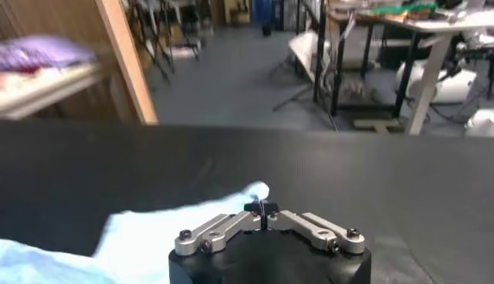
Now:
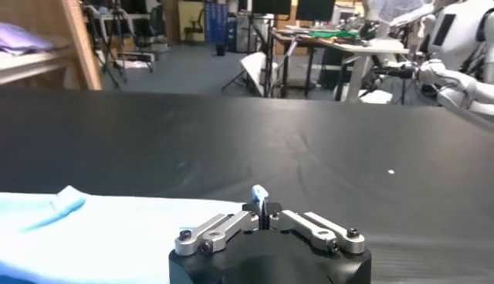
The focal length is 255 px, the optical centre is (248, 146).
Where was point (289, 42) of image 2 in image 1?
[346, 21]
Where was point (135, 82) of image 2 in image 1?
[183, 72]
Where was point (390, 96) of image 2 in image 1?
[474, 74]
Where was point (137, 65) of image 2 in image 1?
[184, 52]
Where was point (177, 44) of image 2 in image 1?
[223, 27]
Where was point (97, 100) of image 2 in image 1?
[123, 141]
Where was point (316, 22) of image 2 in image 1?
out of view
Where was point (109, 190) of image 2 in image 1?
out of view
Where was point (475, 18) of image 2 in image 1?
out of view
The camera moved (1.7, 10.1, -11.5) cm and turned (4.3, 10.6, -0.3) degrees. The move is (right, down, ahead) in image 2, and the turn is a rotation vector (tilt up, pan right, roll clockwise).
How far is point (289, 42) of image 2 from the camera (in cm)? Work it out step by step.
In image 1: (346, 21)
Lens distortion: small
With the camera's turn undone = (346, 21) rotated by (-4.3, -10.6, 0.3) degrees = (293, 50)
Shift in y = 50 - 42 = 8 px, too small to triangulate
Depth by eye ≈ 191.9 cm
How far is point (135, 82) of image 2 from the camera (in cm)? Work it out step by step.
In image 1: (183, 72)
Lens distortion: small
With the camera's turn undone = (183, 72) rotated by (-4.3, -10.6, 0.3) degrees = (132, 88)
Shift in y = 88 - 82 = 6 px, too small to triangulate
Depth by eye ≈ 341.8 cm
